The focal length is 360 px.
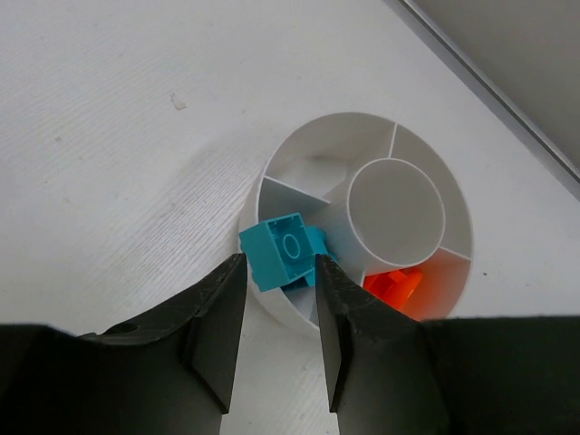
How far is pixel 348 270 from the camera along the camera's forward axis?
0.205 m

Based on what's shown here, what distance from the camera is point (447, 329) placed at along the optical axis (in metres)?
0.033

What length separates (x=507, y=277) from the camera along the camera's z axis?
35.7 cm

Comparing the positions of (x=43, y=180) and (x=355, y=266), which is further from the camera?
(x=43, y=180)

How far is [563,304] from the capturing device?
0.371 meters

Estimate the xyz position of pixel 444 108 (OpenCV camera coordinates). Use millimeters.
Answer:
(167, -126, 387)

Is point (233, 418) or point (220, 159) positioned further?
point (220, 159)

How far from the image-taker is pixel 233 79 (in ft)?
1.033

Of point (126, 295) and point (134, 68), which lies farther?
point (134, 68)

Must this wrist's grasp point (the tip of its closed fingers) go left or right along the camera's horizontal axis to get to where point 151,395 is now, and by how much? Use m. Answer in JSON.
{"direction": "left", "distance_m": 0.017}

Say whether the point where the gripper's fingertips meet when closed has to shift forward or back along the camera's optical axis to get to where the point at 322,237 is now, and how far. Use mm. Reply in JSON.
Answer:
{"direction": "forward", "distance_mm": 49}

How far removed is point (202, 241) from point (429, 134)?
0.844 ft

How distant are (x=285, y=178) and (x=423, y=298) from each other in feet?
0.461

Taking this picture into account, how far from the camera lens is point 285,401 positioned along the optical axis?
0.263 meters

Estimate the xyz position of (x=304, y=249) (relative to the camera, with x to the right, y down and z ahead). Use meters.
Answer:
(0.006, 0.014, 0.182)

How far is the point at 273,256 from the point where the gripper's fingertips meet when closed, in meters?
0.016

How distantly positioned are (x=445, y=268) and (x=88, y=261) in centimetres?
24.6

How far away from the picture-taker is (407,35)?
0.397 metres

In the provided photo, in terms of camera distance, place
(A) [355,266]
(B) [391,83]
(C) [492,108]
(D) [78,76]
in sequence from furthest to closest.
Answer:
(C) [492,108]
(B) [391,83]
(D) [78,76]
(A) [355,266]

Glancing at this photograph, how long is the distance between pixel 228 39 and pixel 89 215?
0.198 m

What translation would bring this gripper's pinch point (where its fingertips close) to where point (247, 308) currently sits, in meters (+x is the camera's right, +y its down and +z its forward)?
(-0.028, 0.049, 0.121)

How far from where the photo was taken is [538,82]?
0.429m

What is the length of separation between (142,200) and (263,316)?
12.7cm

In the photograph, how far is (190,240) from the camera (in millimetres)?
270

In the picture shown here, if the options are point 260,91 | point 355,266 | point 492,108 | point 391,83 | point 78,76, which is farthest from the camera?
point 492,108

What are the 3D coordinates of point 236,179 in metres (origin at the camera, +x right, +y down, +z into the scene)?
(-0.046, -0.035, 0.293)

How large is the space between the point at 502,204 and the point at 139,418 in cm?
41.2
